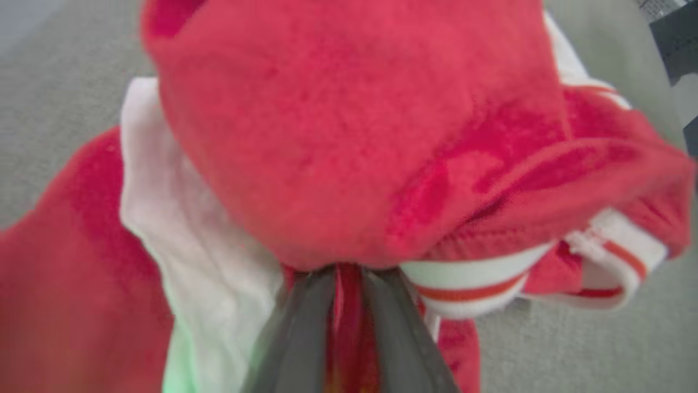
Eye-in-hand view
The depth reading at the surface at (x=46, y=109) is 135 millimeters.
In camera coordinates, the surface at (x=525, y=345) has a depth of 113 millimeters.
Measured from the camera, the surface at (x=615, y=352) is 122 millimeters away.
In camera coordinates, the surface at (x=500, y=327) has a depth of 114 millimeters.
